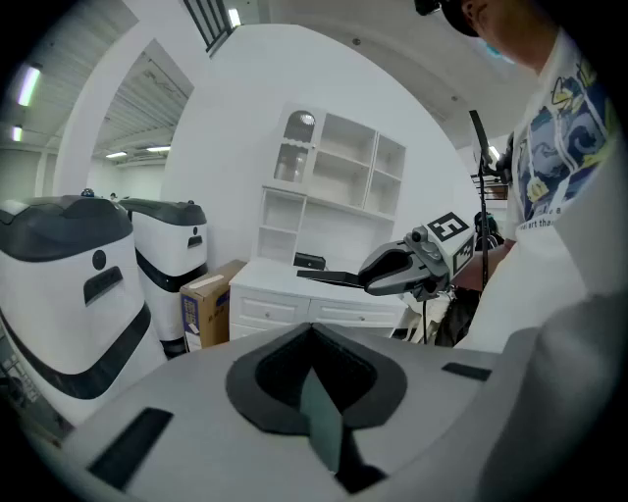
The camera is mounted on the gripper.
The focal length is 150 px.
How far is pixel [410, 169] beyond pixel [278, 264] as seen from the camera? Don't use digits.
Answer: twenty-three centimetres
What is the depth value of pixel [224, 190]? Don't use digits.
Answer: one hundred seven centimetres
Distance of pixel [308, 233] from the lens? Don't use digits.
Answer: one hundred twenty-five centimetres
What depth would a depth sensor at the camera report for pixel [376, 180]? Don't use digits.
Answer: one hundred twelve centimetres
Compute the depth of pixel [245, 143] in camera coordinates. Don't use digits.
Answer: one hundred one centimetres
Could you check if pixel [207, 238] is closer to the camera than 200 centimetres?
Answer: yes
